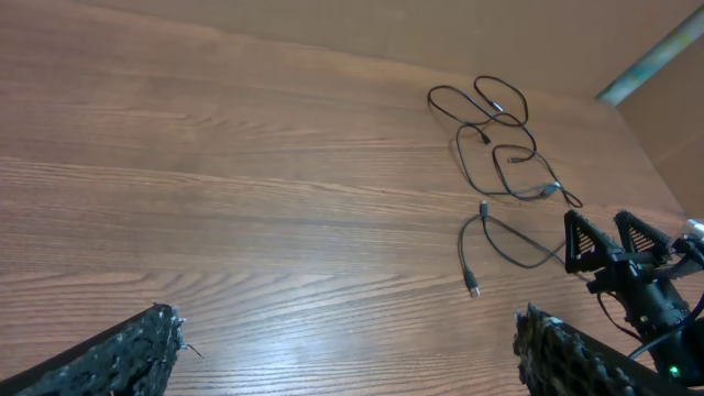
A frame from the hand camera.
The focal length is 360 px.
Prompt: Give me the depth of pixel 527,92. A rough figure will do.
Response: 96cm

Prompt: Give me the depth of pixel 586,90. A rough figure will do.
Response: 101cm

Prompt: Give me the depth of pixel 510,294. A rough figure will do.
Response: 60cm

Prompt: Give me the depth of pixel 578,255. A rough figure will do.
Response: 45cm

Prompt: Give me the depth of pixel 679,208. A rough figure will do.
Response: 87cm

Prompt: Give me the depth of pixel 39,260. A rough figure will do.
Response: 44cm

